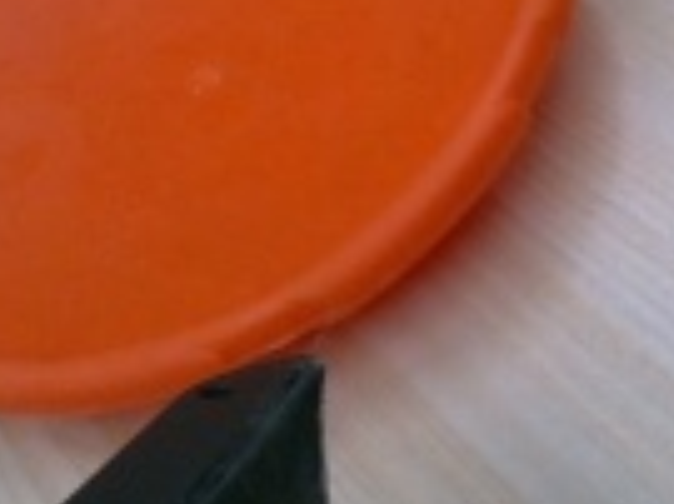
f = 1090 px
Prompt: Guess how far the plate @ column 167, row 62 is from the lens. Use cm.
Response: Somewhere near 22.2 centimetres.

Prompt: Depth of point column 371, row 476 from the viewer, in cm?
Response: Close to 16.4 centimetres.

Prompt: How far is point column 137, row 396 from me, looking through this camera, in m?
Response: About 0.167 metres from the camera.

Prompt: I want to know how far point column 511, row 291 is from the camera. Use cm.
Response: I'd say 17.2 centimetres.

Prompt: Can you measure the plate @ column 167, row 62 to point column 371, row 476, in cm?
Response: 9.7 centimetres

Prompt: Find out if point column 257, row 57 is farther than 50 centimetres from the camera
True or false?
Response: false

